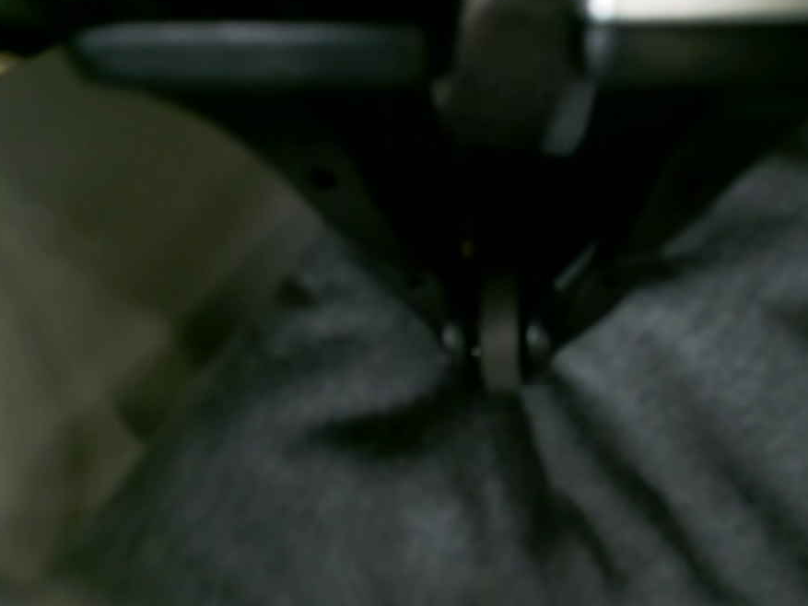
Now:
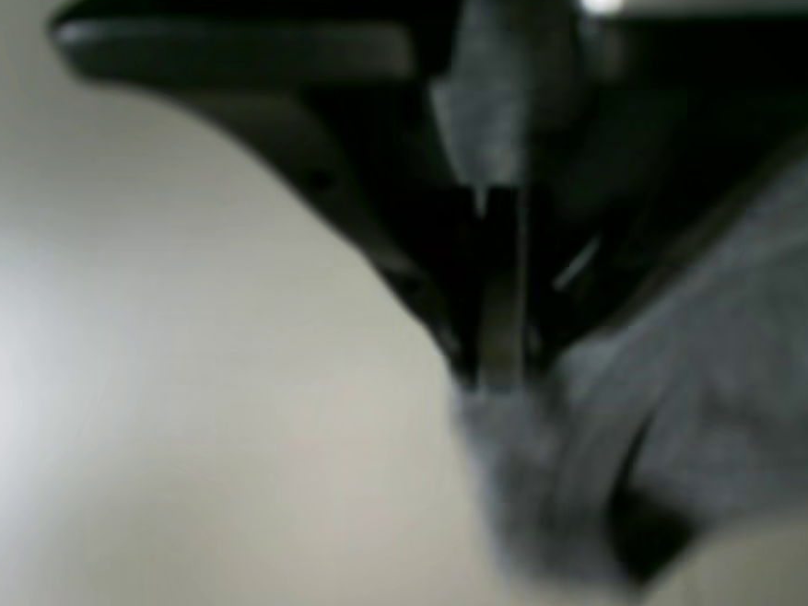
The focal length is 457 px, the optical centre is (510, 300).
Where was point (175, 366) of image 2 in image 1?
out of view
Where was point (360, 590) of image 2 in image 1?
out of view
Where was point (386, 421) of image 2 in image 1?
out of view
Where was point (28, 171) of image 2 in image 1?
out of view
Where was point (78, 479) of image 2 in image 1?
out of view
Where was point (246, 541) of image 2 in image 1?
out of view
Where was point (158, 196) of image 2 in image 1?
out of view
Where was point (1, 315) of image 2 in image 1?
out of view
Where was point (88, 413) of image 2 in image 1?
out of view
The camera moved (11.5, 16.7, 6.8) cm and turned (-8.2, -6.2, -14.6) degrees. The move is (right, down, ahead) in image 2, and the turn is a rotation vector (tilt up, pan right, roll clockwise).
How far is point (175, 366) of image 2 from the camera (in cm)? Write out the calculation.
Match in image 1: out of view, so can't triangulate
Depth by eye ≈ 13.9 cm
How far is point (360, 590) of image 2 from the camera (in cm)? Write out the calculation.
Match in image 1: out of view, so can't triangulate
Depth by eye ≈ 16.9 cm
